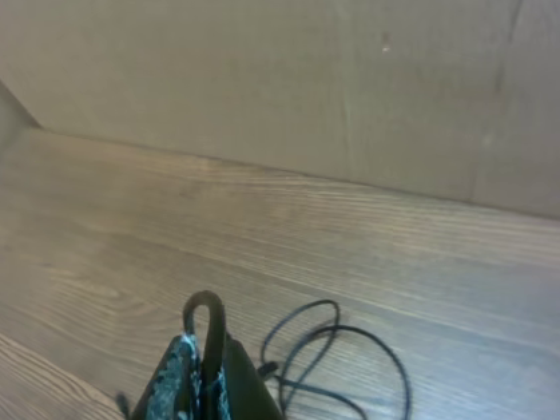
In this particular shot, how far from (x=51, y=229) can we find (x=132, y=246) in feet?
0.577

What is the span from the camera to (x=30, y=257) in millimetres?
668

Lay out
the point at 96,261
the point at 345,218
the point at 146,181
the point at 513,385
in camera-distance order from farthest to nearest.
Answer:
the point at 146,181 > the point at 96,261 > the point at 345,218 > the point at 513,385

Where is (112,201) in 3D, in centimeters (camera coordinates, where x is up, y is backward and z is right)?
(1.5, -69.5, -28.0)

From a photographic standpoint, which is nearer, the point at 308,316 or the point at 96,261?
the point at 308,316

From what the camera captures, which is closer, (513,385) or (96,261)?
(513,385)

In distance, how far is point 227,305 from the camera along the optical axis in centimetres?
55.3

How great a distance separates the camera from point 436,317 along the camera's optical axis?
0.499m

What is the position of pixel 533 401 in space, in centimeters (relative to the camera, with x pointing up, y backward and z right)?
(-17.8, -44.2, 23.3)

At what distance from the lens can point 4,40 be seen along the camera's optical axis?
641 mm

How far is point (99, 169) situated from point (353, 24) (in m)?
0.525

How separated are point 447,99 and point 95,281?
51.4 cm

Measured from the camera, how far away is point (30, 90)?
0.747 metres

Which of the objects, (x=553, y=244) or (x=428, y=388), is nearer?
(x=428, y=388)

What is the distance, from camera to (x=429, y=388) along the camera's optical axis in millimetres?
462

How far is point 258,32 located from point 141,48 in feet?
0.590

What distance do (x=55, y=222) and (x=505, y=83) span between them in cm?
66.4

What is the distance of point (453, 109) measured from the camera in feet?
1.511

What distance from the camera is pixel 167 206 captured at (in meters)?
0.665

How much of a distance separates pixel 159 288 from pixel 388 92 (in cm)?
38.0

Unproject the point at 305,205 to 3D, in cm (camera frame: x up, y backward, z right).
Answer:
(0.7, -61.3, 3.3)

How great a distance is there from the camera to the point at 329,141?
1.861ft

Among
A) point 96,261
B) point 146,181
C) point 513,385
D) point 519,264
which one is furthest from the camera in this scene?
point 146,181
